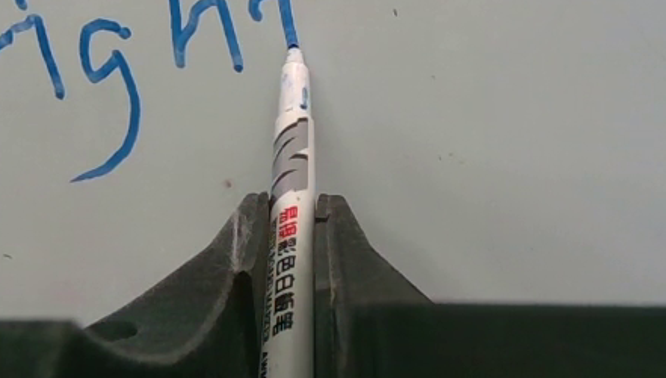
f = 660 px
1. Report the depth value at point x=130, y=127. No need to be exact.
That's 8in.
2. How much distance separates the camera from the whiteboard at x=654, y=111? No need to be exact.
Maybe 7in.
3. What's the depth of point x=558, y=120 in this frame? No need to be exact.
I'd estimate 7in.
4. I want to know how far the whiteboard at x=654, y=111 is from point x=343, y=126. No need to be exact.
Approximately 3in.
